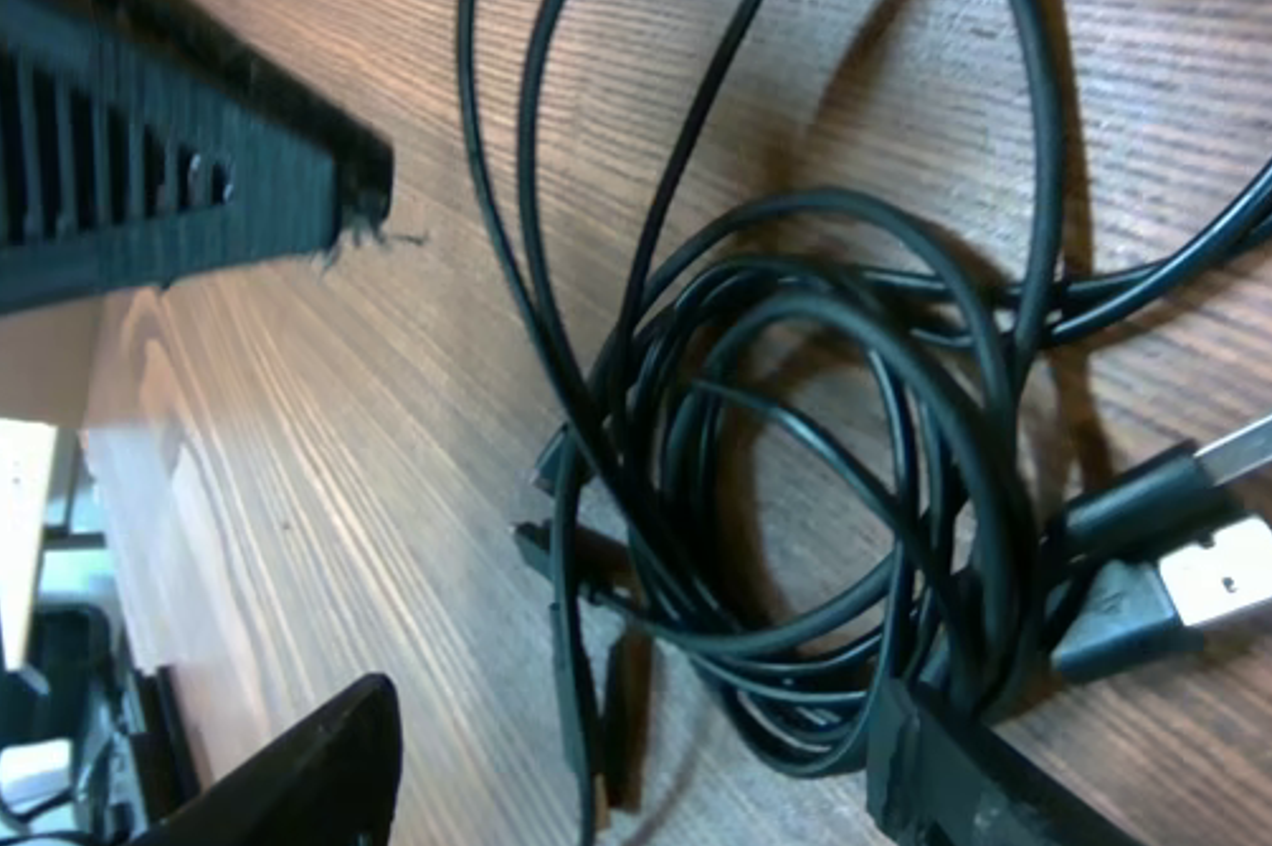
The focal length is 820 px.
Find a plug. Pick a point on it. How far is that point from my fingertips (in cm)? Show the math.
Where the fingertips would meet: at (646, 717), depth: about 9.5 cm
Plug: at (1176, 558), depth: about 10.3 cm
Forward = object depth - fingertip depth = 10.3 - 9.5 = 0.8 cm
Right of the fingertips: about 6.7 cm
Down from the fingertips: about -1.7 cm
Total distance = sqrt(forward^2 + right^2 + down^2) = sqrt(0.8^2 + 6.7^2 + (-1.7)^2) = 7.0 cm
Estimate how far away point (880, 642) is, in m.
0.125
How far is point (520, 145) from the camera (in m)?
0.191
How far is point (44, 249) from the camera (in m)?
0.116
